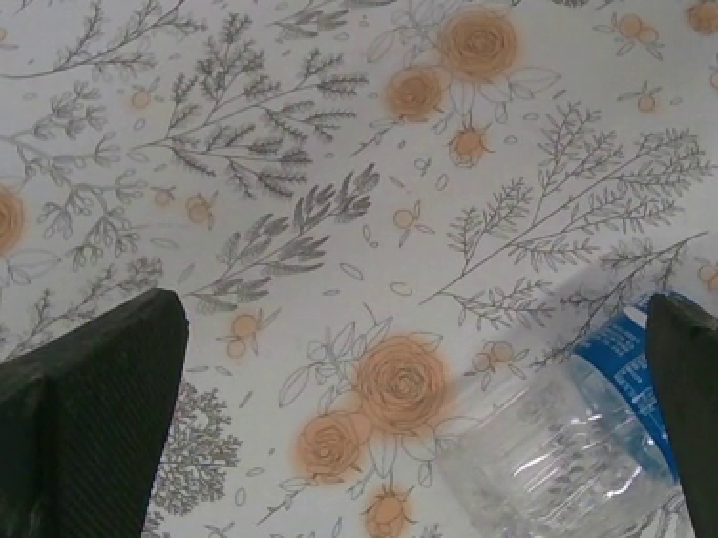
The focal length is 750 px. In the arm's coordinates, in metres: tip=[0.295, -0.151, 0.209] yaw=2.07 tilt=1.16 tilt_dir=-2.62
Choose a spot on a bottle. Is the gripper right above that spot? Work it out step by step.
Bottle: at (568, 464)
Where the gripper would land: (434, 382)
Error right in the image ≈ 0.058 m
Error up in the image ≈ -0.035 m
Image right, in the arm's axes = (cos(yaw), sin(yaw)) = (cos(2.07), sin(2.07)) = (-0.479, 0.878)
Image up, in the arm's axes = (-sin(yaw), cos(yaw)) = (-0.878, -0.479)
Move = error right × image right + error up × image up = 0.058 × (-0.479, 0.878) + (-0.035) × (-0.878, -0.479) = (0.003, 0.068) m
New position = tip + move = (0.295, -0.151) + (0.003, 0.068) = (0.298, -0.083) m
Distance to move = √(0.003² + 0.068²) = 0.068 m
Lined up (within 0.02 m)? 0.068 ≥ 0.02, so no
